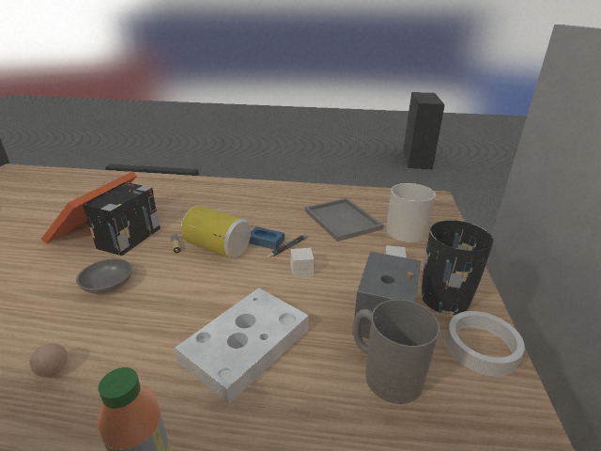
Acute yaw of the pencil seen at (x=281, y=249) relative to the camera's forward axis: 43°
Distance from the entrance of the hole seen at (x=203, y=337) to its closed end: 1.1 centimetres
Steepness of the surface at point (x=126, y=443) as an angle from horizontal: 89°
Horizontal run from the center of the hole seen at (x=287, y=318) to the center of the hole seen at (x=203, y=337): 11.4 centimetres
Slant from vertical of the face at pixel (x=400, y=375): 1°
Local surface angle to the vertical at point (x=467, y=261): 1°
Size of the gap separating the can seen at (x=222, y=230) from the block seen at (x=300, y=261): 9.4 centimetres
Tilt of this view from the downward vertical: 60°
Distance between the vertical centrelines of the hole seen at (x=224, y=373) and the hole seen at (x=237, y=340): 5.2 centimetres
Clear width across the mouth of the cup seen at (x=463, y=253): 8.3 centimetres
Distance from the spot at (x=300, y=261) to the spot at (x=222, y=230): 14.8 centimetres
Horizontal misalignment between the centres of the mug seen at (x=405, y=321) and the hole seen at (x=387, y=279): 9.8 centimetres
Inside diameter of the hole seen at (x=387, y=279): 1.9 centimetres
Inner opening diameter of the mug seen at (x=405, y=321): 7.2 centimetres
